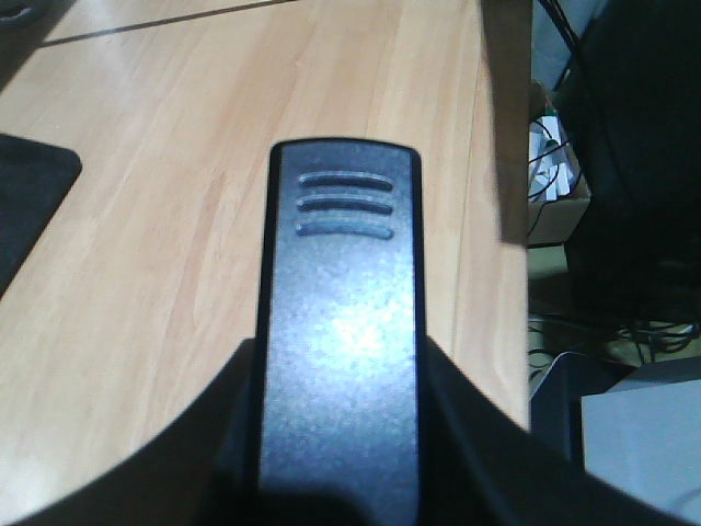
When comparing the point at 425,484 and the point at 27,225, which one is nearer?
the point at 425,484

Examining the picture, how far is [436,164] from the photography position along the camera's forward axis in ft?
1.214

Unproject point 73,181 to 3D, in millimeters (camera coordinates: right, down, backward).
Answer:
(-162, -36, -334)

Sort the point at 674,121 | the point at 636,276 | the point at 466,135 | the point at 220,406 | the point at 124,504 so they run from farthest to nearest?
1. the point at 636,276
2. the point at 674,121
3. the point at 466,135
4. the point at 220,406
5. the point at 124,504

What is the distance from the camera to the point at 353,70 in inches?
16.61

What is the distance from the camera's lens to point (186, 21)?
0.436 metres

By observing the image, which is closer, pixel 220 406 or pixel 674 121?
pixel 220 406

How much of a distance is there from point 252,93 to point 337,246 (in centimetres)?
33.4

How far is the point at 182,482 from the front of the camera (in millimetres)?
64

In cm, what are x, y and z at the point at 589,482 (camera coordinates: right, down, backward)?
(2.9, 2.8, -6.3)

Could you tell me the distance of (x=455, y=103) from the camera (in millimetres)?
406

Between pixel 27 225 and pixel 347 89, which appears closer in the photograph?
pixel 27 225

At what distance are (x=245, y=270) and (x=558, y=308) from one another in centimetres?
104.2

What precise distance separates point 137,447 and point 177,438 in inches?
8.60

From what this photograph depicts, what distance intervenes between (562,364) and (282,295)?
0.888m

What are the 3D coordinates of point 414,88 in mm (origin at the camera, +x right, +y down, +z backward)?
(59, -116, -413)

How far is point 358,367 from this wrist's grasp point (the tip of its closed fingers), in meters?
0.036

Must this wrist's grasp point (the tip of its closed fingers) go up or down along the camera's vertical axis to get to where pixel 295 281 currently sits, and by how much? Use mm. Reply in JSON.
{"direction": "up", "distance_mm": 23}

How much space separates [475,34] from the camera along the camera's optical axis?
0.450m

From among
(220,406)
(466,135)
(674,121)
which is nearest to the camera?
(220,406)

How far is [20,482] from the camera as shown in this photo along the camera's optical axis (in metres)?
0.252

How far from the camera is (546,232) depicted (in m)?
1.216

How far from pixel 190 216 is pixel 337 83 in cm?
16.1

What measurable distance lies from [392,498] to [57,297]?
0.285 meters

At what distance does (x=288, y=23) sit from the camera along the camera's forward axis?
44.6 centimetres

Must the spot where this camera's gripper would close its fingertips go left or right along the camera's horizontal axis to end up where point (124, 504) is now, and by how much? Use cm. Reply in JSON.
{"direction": "left", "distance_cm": 2.3}

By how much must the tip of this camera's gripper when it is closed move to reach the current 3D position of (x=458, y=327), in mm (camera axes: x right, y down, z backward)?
(68, 19, -183)
